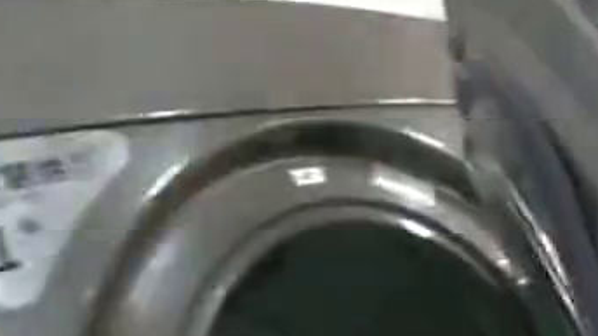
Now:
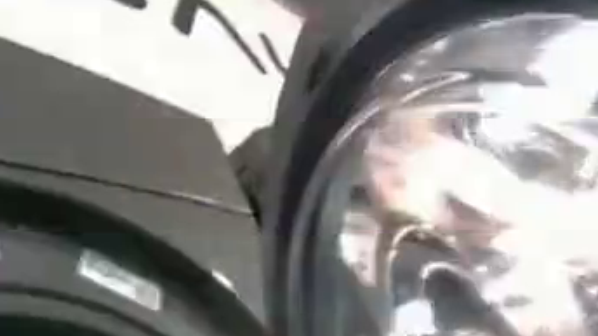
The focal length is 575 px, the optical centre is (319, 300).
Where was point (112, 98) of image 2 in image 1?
[369, 31]
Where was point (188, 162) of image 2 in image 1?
[436, 75]
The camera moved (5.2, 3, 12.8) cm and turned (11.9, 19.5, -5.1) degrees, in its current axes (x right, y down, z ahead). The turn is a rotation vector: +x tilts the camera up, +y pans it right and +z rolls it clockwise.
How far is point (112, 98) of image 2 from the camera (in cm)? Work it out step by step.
In image 1: (369, 31)
Lens distortion: small
Corrected for the turn = (369, 31) rotated by (-11.9, -19.5, 5.1) degrees = (191, 159)
Parallax in x = 191 - 112 = 79 px
Pixels from centre = 191 - 319 = -128 px
Depth = (focal length · move right - pixels from centre · move ahead) / parallax = (575 · 5.2 - (-128) · 12.8) / 79 = (2990 - (-1638.4)) / 79 = 4628.4 / 79 = 58.6 cm
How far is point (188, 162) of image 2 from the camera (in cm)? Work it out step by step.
In image 1: (436, 75)
Lens distortion: small
Corrected for the turn = (436, 75) rotated by (-11.9, -19.5, 5.1) degrees = (250, 209)
Parallax in x = 250 - 188 = 62 px
Pixels from centre = 250 - 319 = -69 px
Depth = (focal length · move right - pixels from centre · move ahead) / parallax = (575 · 5.2 - (-69) · 12.8) / 62 = (2990 - (-883.2)) / 62 = 3873.2 / 62 = 62.5 cm
